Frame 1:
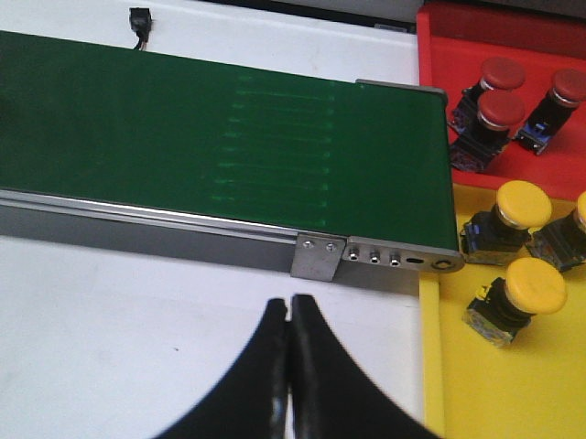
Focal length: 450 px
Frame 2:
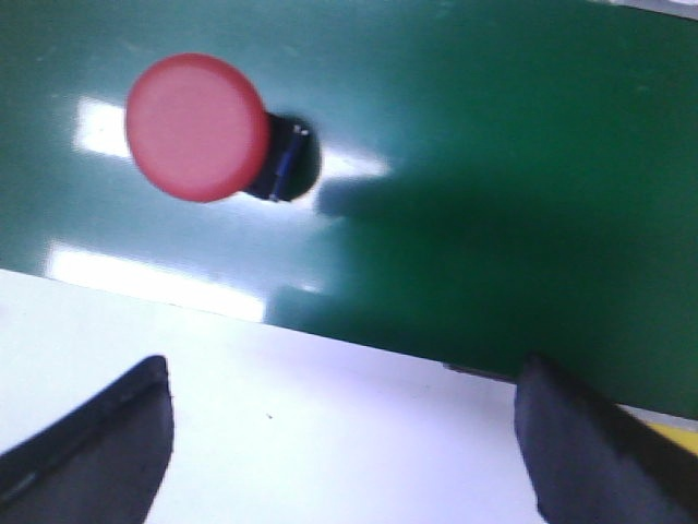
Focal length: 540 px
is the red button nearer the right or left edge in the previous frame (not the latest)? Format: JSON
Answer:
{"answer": "right"}
